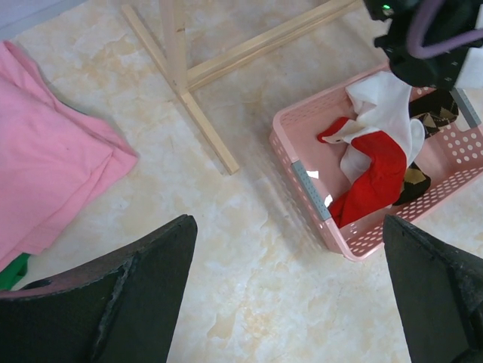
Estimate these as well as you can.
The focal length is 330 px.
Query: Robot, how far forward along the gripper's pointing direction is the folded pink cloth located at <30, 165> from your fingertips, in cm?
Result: About 17 cm
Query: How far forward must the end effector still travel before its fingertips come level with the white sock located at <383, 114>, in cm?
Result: About 29 cm
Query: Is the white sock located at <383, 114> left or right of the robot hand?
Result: Right
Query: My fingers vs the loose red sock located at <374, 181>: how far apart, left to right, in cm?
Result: Right 12 cm
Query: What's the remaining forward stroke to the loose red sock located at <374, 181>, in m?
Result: About 0.21 m
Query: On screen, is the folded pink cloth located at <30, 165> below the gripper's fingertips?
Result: No
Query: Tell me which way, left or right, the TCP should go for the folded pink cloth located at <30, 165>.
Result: Left
